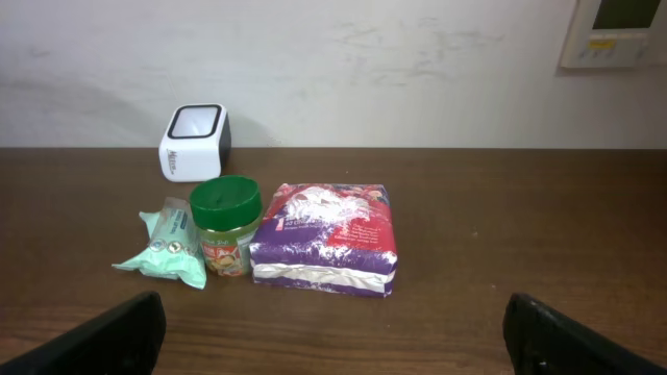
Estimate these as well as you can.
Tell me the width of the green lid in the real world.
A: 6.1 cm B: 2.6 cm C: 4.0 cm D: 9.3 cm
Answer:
A: 6.1 cm
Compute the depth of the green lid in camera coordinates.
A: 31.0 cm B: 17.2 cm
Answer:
A: 31.0 cm
